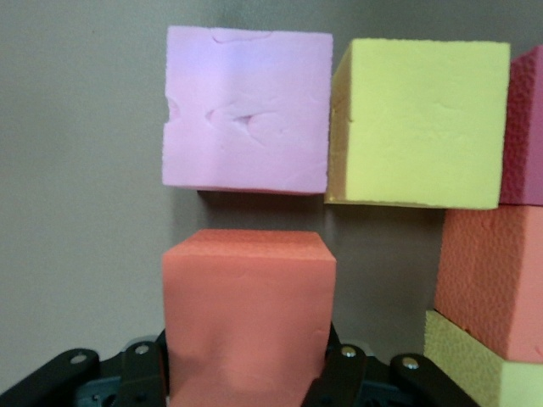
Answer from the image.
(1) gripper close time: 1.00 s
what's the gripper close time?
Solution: The gripper close time is 1.00 s.
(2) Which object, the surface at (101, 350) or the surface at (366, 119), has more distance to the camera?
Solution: surface at (101, 350)
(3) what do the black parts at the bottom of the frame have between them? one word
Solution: block
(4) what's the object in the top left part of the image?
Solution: a light purple foam-like block
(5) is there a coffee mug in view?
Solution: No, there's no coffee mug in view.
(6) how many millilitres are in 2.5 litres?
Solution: There are 2500 millilitres in 2.5 litres.
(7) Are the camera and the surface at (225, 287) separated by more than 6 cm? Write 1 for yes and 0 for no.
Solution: 1
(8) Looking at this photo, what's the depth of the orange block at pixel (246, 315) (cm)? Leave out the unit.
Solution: 11.2
